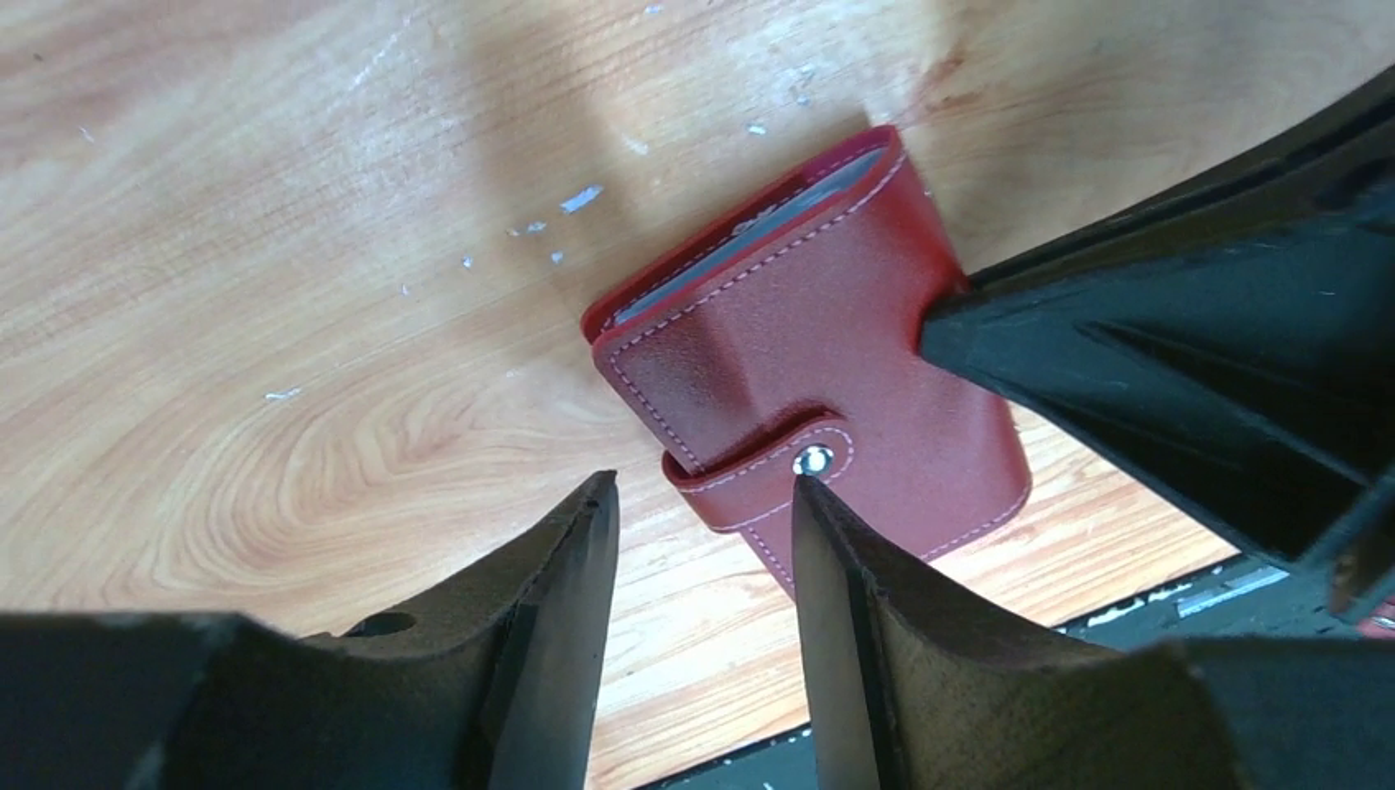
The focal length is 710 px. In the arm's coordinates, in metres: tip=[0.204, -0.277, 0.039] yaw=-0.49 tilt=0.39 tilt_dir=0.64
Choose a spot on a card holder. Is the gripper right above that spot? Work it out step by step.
Card holder: at (752, 338)
Where the gripper would land: (693, 450)
Error right in the image ≈ 0.012 m
Error up in the image ≈ 0.027 m
Image right, in the arm's axes = (cos(yaw), sin(yaw)) = (cos(-0.49), sin(-0.49)) = (0.882, -0.471)
Image up, in the arm's axes = (-sin(yaw), cos(yaw)) = (0.471, 0.882)
Move = error right · image right + error up · image up = 0.012 · (0.882, -0.471) + 0.027 · (0.471, 0.882) = (0.023, 0.018) m
New position = tip + move = (0.204, -0.277) + (0.023, 0.018) = (0.227, -0.259) m
Distance to move = √(0.023² + 0.018²) = 0.029 m
Lined up (within 0.02 m)? 0.029 ≥ 0.02, so no
